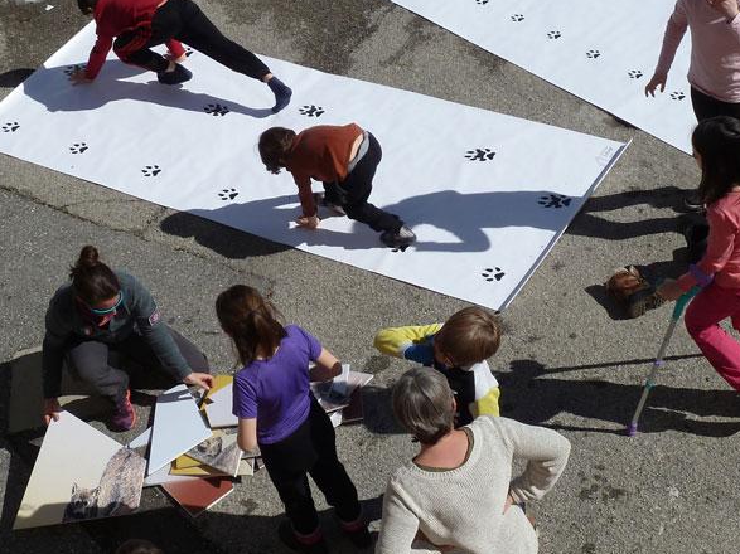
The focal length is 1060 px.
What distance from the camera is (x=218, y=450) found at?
4.90 meters

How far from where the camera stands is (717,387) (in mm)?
5055

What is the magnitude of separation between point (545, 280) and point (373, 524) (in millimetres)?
1734

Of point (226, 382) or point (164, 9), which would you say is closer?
point (226, 382)

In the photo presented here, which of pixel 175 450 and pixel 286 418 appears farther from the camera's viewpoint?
pixel 175 450

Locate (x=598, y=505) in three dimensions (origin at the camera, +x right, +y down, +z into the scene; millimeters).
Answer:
(1005, 1008, 4624)

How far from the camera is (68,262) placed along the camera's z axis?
602 cm

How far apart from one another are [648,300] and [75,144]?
3686mm

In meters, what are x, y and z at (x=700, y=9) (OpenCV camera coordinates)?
(1.54, -1.24, 5.02)

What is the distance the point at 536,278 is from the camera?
5.65m

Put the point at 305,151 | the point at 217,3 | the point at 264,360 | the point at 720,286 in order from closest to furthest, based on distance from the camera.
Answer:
the point at 264,360
the point at 720,286
the point at 305,151
the point at 217,3

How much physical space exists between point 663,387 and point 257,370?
2246 millimetres

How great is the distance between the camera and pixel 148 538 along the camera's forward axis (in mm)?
4699

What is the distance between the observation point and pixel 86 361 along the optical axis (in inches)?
192

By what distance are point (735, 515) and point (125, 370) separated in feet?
9.65

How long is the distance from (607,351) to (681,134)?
5.78ft

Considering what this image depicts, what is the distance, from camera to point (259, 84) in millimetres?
7088

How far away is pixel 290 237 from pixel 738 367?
8.33ft

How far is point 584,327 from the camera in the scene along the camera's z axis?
5.39 metres

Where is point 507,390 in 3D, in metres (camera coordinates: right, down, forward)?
(0.67, 0.55, 5.12)

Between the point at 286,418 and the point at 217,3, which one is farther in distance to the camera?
the point at 217,3

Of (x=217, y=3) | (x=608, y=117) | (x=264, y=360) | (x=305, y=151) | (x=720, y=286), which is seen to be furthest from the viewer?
(x=217, y=3)

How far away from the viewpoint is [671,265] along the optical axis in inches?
224
